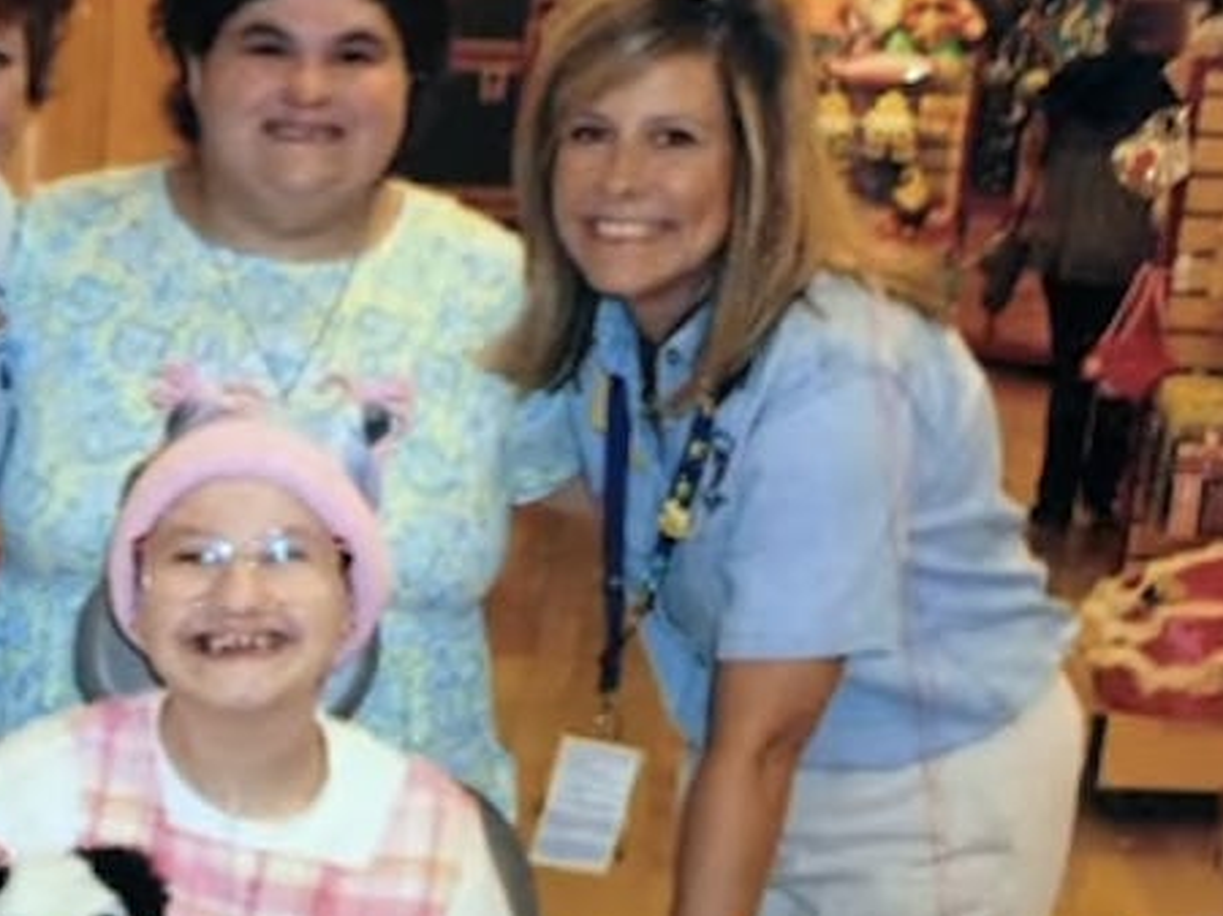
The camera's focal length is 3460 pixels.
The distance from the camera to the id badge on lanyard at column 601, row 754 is 2.72 m.
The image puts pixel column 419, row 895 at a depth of 2.49 m.
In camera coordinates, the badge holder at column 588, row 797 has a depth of 2.73 m.
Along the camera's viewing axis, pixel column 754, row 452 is 2.57 m out.
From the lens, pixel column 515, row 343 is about 2.64 m away.
